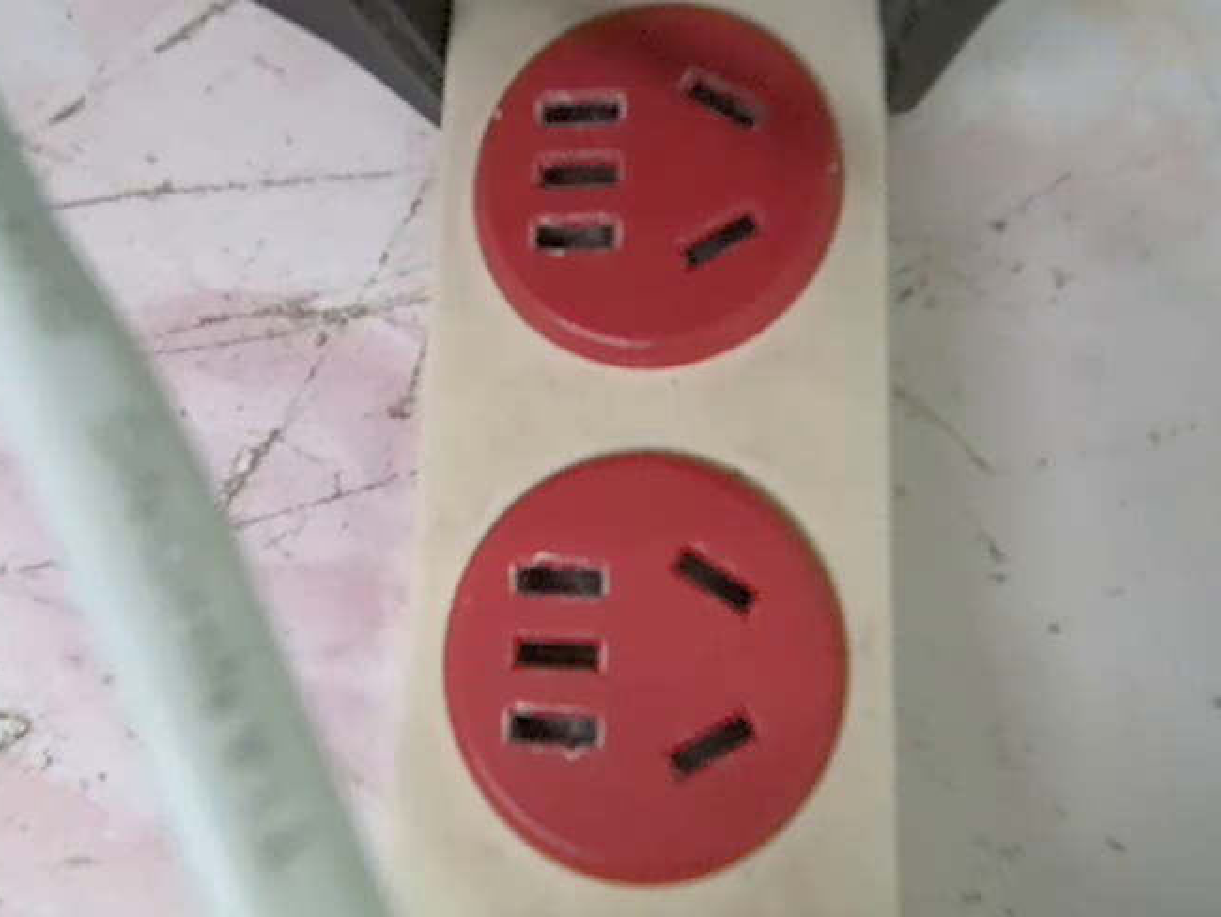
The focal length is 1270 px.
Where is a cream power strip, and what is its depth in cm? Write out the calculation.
Pixel: (662, 433)
Edges: (414, 616), (891, 609)
Apparent span = √((891 − 414)² + (616 − 609)²) = 477 px
True span ≈ 4.3 cm
Distance from the camera = focal length × true span ÷ apparent span = 1270 × 4.3 ÷ 477 = 11.4 cm
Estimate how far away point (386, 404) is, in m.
0.163
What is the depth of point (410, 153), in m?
0.170
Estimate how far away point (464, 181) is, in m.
0.130
